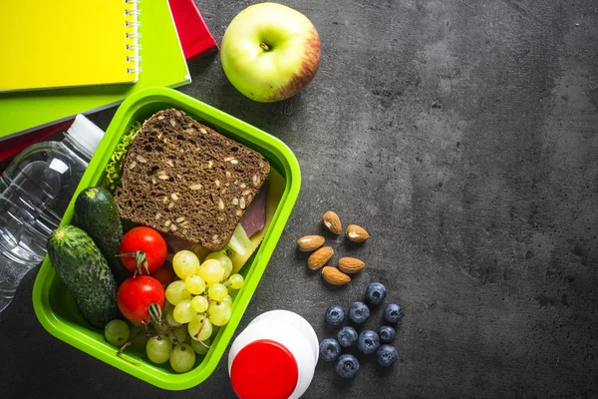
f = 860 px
Would the dark rye bread slice at pixel <188, 179> make it through a 5 centimeters-wide passage?
A. Yes
B. No
Answer:
B.
I'd like to know the width of the almond pile at pixel <328, 251>.
A. 26.9 centimeters
B. 57.3 centimeters
C. 12.6 centimeters
D. 5.9 centimeters
Answer:
D.
Edge to edge, how wide is the green lunch box at pixel <63, 303>?
A. 8.4 centimeters
B. 48.5 centimeters
C. 27.1 centimeters
D. 15.1 centimeters
Answer:
D.
